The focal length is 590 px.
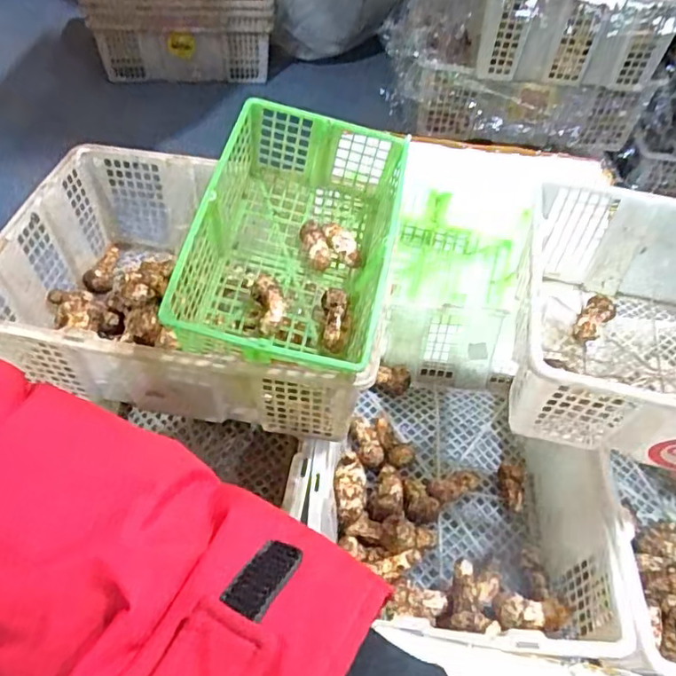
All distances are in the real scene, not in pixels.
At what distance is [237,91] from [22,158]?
1.919 feet

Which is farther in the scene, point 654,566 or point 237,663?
point 654,566

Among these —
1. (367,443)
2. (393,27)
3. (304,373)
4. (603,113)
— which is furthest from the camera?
(393,27)

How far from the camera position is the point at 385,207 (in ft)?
2.471

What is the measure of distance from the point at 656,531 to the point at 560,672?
0.425 metres

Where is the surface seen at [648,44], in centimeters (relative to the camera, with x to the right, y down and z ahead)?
(50.6, -47.8, 96.2)

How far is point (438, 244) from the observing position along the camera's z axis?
1078 millimetres

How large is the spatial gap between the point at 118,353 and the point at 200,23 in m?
1.190

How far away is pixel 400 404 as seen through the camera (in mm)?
954

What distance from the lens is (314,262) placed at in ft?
2.421

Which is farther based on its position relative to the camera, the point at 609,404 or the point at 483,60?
the point at 483,60

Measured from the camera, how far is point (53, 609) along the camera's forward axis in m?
0.236

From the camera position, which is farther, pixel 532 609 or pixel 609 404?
pixel 532 609

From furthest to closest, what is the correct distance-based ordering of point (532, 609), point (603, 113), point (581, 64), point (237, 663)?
point (603, 113), point (581, 64), point (532, 609), point (237, 663)

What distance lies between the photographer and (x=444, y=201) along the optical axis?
3.374 ft

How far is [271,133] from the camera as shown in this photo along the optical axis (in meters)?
0.773

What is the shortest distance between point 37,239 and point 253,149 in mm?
305

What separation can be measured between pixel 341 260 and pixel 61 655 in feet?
1.858

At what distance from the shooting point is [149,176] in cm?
85.6

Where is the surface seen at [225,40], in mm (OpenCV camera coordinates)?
(-289, -768, 1521)

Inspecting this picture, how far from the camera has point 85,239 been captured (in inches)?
34.24

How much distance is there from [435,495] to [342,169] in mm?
464

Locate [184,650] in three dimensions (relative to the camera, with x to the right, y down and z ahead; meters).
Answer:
(-0.059, 0.120, 0.226)
